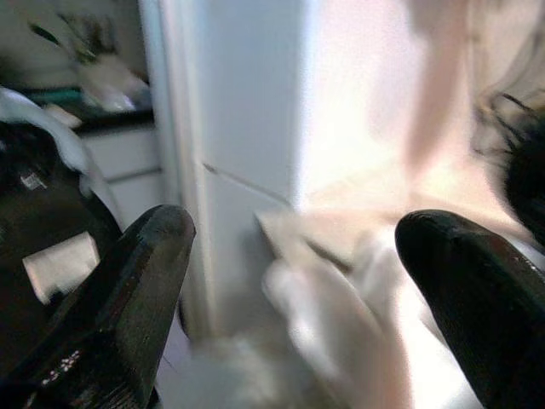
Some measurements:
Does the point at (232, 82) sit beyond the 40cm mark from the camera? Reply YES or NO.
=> NO.
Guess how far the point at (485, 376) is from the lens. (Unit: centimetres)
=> 6.8cm.
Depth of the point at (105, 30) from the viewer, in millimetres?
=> 1046mm.
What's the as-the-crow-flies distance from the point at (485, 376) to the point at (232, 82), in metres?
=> 0.273m.
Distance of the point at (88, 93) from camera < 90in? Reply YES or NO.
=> YES.
